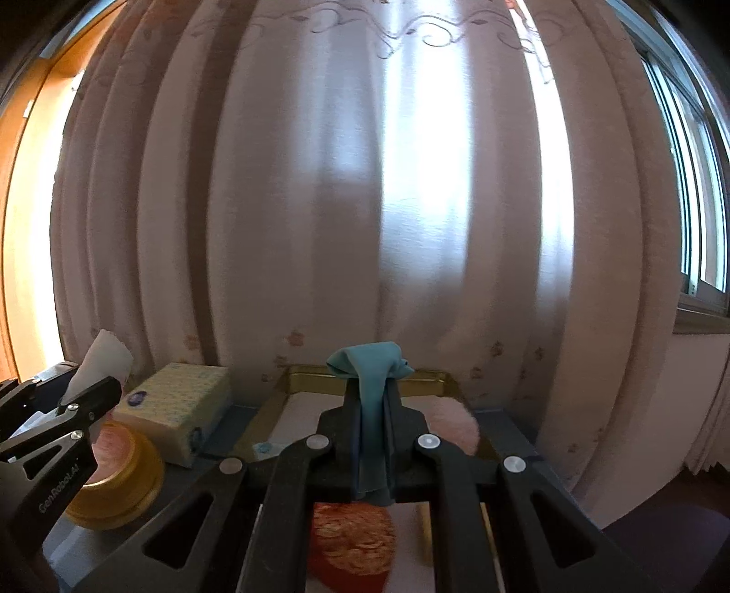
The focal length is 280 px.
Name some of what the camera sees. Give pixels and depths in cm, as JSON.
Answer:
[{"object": "yellow tissue pack", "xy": [178, 415], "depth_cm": 19.3}, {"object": "teal cloth", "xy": [372, 388], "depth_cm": 10.6}]

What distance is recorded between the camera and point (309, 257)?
28.2cm

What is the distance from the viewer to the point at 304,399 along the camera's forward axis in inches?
12.72

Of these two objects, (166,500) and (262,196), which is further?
(262,196)

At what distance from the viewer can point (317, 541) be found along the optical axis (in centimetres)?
10.9

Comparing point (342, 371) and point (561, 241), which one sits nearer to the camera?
point (342, 371)

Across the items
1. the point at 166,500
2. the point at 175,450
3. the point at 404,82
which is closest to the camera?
the point at 166,500

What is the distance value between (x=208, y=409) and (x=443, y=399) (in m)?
0.231

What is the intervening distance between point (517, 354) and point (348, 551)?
0.943ft

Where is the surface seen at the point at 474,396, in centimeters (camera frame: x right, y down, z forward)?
(13.4, 10.4, 32.5)

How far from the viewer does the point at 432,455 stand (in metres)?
0.070

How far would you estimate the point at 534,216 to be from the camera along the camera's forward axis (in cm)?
25.5

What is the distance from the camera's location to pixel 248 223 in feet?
0.874

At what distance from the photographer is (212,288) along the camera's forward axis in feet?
0.935

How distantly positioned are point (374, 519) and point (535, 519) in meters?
0.125

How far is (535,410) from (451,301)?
225 millimetres

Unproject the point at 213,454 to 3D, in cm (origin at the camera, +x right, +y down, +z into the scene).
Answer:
(-15.2, 13.8, 22.0)

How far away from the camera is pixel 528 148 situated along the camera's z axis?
0.229 metres
